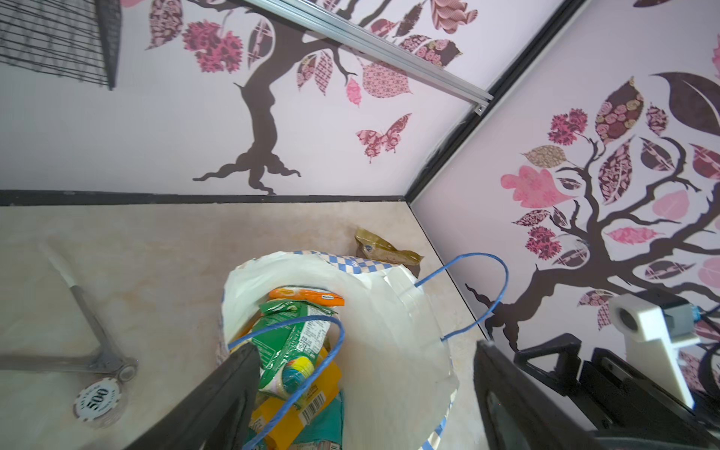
From the wrist camera view, how far is the green packet from the fingertips? (Unit: centimeters)

32.6

